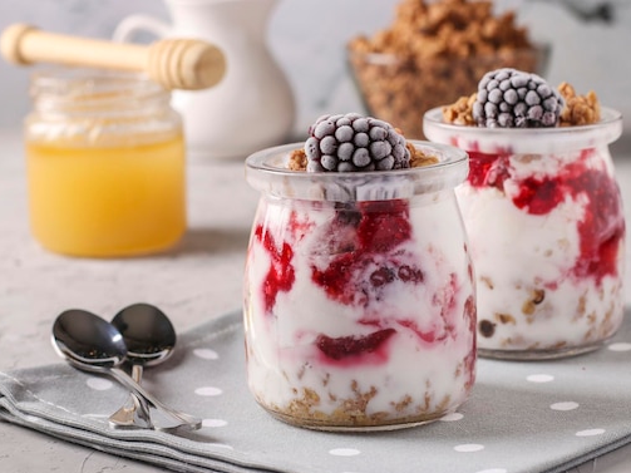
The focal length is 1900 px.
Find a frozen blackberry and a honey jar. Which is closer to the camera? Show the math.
Frozen blackberry: at (354, 144), depth ≈ 54.2 cm
Honey jar: at (103, 163), depth ≈ 78.6 cm
Depths: 54.2 < 78.6
Answer: frozen blackberry
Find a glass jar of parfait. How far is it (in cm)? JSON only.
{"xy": [359, 280], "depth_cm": 54.2}
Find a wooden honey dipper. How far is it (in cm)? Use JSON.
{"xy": [119, 57], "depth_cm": 81.3}
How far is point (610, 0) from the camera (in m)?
1.091
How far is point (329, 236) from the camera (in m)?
0.545
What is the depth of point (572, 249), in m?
0.611
